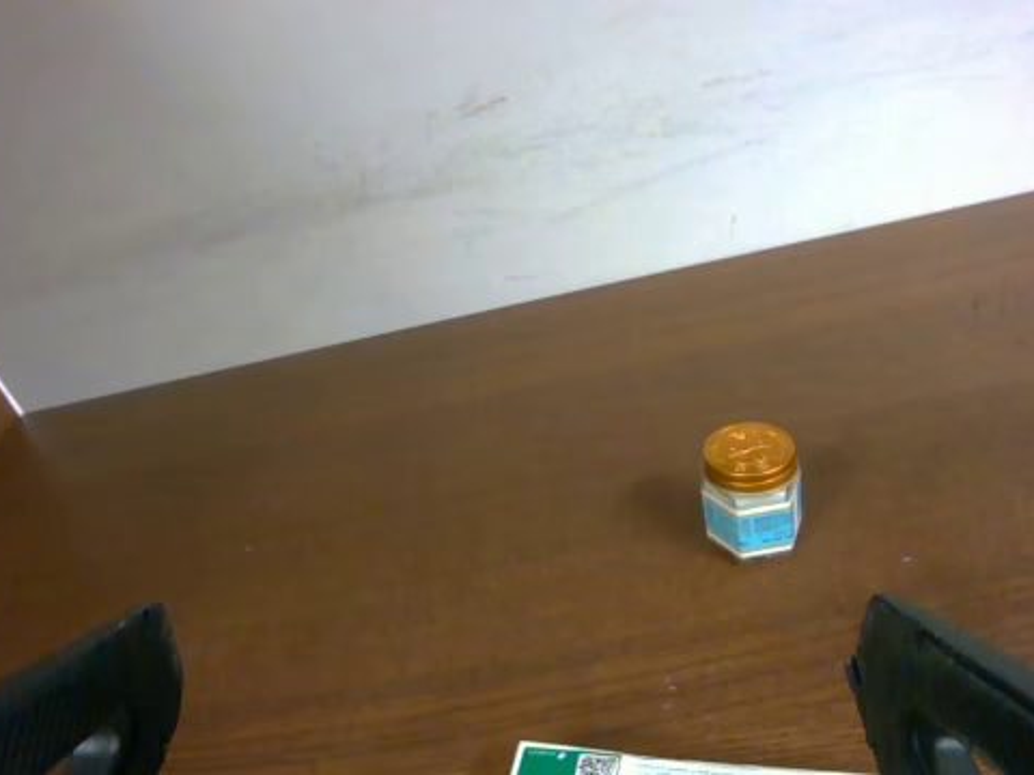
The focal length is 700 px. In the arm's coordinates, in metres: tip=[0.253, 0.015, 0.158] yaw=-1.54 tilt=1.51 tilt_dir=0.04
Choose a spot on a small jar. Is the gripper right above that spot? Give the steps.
Small jar: pixel (752, 504)
Where the gripper would land: below the picture
Gap right in the picture ≈ 0.070 m
Gap up in the picture ≈ 0.170 m
Picture right, in the arm's axes = (cos(yaw), sin(yaw)) = (cos(-1.54), sin(-1.54)) = (0.031, -1.000)
Picture up, in the arm's axes = (-sin(yaw), cos(yaw)) = (1.000, 0.031)
Move = gap right * picture right + gap up * picture up = 0.070 * (0.031, -1.000) + 0.170 * (1.000, 0.031) = (0.172, -0.065) m
Goal = tip + move = (0.253, 0.015) + (0.172, -0.065) = (0.425, -0.050) m
Length of the move = sqrt(0.172^2 + (-0.065)^2) = 0.184 m
Lined up (within 0.02 m)? 0.184 >= 0.02, so no
